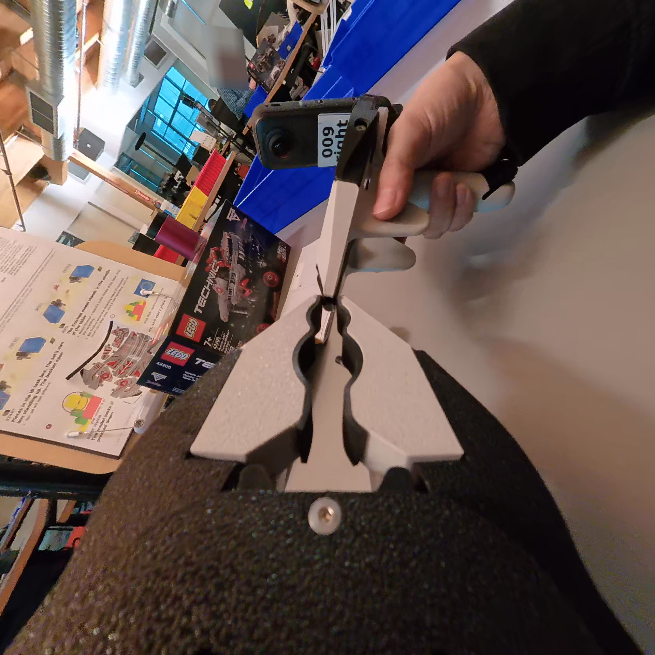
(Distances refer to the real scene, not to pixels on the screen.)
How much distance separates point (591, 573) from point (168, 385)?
419 mm

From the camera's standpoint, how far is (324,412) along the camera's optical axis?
11.25 inches

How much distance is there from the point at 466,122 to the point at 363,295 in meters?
0.18

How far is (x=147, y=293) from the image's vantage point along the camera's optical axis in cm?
46.8

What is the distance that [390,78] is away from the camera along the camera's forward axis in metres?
0.55

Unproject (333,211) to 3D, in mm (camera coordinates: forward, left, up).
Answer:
(149, -3, 63)

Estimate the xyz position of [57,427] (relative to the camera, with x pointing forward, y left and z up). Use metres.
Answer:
(0.386, 0.379, -0.140)

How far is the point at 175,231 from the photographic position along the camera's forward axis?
1.841ft

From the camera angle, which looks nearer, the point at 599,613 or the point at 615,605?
the point at 599,613

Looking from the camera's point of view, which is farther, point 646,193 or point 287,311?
point 287,311

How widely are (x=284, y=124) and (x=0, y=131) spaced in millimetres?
6470

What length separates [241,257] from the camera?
449mm

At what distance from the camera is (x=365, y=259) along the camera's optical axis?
0.18 metres

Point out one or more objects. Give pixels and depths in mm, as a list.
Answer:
- illustrated instruction sheet (71,336): 422 mm
- black lego box (227,319): 398 mm

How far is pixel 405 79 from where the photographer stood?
1.614 ft

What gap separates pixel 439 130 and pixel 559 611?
0.693ft

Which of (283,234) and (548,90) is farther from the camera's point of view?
(283,234)

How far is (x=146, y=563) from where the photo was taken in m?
0.04
